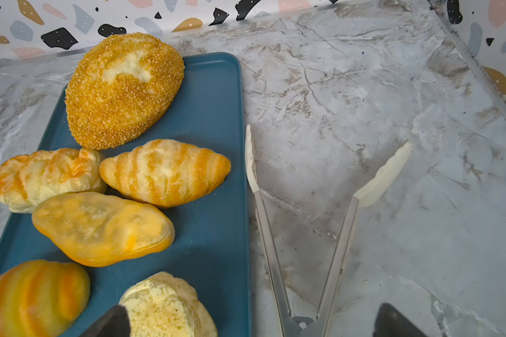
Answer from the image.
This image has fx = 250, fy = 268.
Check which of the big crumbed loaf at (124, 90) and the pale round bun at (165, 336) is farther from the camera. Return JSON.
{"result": "big crumbed loaf"}
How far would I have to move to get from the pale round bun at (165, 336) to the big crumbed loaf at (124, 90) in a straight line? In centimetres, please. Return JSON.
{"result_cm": 22.6}
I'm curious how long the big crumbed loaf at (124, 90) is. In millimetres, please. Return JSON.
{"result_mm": 143}
